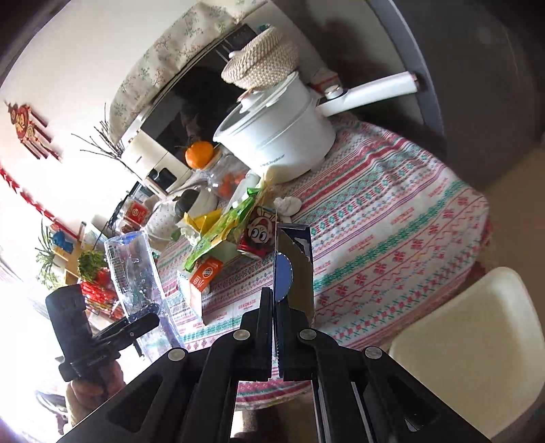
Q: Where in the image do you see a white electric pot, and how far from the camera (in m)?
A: (279, 140), 0.347 meters
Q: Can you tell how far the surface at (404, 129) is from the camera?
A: 0.423 meters
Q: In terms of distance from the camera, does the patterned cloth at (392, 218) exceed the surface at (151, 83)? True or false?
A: False
